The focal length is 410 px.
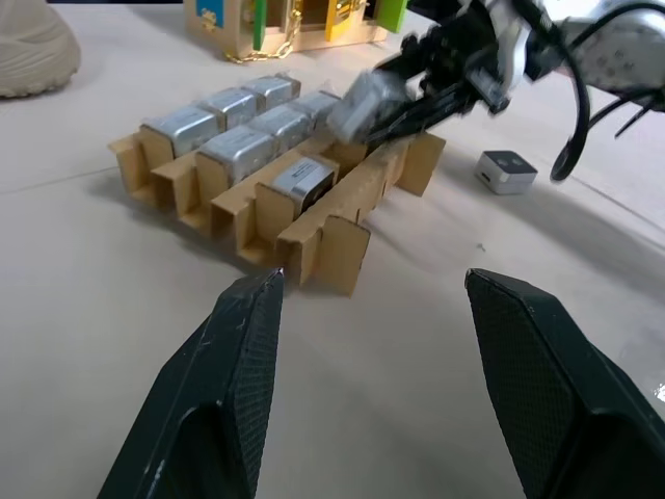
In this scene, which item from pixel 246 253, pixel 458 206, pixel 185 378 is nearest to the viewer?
pixel 185 378

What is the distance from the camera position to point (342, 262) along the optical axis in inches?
8.88

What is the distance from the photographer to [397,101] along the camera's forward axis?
263 mm

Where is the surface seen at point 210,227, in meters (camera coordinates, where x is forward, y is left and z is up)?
(0.236, 0.071, 0.013)

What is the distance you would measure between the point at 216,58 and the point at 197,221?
283mm

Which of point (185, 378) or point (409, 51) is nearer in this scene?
point (185, 378)

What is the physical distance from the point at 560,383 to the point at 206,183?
0.22 meters

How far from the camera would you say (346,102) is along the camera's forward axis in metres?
0.27

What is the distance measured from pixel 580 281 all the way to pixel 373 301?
161 mm

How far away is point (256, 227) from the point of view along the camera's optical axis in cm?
24.2

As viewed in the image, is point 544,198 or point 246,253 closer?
point 246,253

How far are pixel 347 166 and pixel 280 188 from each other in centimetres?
8.7

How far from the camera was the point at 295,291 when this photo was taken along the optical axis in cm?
22.5

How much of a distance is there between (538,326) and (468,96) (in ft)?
0.73

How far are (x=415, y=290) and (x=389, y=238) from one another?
0.05 m

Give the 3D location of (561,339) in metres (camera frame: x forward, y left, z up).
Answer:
(0.067, -0.037, -0.015)

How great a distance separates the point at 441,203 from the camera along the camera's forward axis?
330mm

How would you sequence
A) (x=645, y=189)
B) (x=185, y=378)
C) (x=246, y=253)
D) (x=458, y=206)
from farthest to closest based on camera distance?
(x=645, y=189)
(x=458, y=206)
(x=246, y=253)
(x=185, y=378)

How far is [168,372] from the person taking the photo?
0.06 m

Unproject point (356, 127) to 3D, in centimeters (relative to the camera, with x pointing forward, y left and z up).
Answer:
(26.7, -1.5, 7.9)

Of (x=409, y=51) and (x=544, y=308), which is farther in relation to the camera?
(x=409, y=51)

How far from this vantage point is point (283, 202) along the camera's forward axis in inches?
8.79

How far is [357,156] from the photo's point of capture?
0.966 ft
